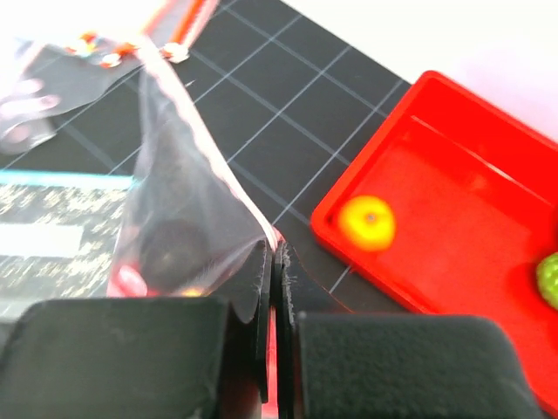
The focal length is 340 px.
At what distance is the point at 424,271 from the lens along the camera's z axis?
0.430 m

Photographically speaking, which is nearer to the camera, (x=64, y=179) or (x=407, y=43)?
(x=64, y=179)

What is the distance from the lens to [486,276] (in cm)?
43.4

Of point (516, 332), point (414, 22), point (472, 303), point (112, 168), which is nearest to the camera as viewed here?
point (516, 332)

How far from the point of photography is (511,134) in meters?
0.441

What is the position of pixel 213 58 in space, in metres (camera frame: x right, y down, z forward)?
(-0.105, -0.237, 0.533)

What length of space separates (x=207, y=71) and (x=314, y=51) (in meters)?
0.177

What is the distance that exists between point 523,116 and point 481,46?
0.400 ft

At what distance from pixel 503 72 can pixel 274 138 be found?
33.2 cm

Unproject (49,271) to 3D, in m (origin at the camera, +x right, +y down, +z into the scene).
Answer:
(-0.270, 0.073, 0.394)

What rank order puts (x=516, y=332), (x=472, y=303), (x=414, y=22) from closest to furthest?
1. (x=516, y=332)
2. (x=472, y=303)
3. (x=414, y=22)

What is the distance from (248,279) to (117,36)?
0.565 m

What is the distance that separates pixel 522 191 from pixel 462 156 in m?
0.096

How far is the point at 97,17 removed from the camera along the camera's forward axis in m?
0.530

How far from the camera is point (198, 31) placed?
1.801 ft

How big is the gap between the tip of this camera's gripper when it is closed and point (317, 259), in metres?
0.288

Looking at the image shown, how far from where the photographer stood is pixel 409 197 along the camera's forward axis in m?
0.467

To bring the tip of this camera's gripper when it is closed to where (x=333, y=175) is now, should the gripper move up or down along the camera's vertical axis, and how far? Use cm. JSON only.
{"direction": "up", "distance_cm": 6.4}

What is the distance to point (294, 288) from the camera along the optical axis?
3.58 inches

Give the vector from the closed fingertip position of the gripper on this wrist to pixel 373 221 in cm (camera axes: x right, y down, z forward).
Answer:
(10.9, -0.4, 23.8)

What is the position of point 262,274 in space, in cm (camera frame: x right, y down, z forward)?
(-0.5, 1.9, 9.9)

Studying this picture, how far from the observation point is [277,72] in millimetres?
533

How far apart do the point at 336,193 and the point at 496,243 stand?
0.810 feet

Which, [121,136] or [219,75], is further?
[219,75]

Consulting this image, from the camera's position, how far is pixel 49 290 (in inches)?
15.23

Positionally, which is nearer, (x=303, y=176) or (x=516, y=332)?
(x=516, y=332)

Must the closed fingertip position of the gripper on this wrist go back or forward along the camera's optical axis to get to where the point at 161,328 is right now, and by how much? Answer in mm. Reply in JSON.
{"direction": "back", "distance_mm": 115}
